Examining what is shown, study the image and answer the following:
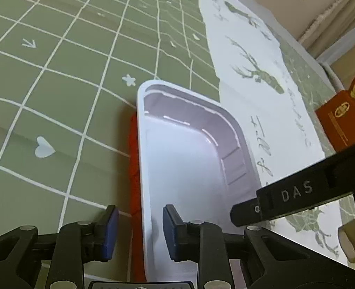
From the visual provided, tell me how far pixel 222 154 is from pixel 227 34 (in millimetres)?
348

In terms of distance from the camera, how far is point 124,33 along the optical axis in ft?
0.926

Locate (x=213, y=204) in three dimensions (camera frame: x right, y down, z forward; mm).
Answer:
(29, 48, 207)

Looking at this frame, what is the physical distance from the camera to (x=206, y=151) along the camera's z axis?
9.17 inches

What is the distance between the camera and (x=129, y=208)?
0.174 metres

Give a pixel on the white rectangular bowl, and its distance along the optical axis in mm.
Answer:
[185,162], 214 mm

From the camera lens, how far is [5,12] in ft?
0.634

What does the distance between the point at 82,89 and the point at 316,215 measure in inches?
13.63

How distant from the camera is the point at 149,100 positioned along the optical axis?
0.207 metres

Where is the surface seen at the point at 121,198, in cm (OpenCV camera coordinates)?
(-3.8, 3.7, 17.4)

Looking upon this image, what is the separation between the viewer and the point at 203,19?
0.466 meters

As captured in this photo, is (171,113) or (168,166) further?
(171,113)

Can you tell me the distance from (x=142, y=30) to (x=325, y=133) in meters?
0.530

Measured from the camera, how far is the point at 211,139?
24.2 centimetres

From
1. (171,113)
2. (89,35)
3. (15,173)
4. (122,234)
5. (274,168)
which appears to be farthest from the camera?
(274,168)

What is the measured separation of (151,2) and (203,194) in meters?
0.321

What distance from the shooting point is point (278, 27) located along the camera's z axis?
949mm

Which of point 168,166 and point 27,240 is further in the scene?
point 168,166
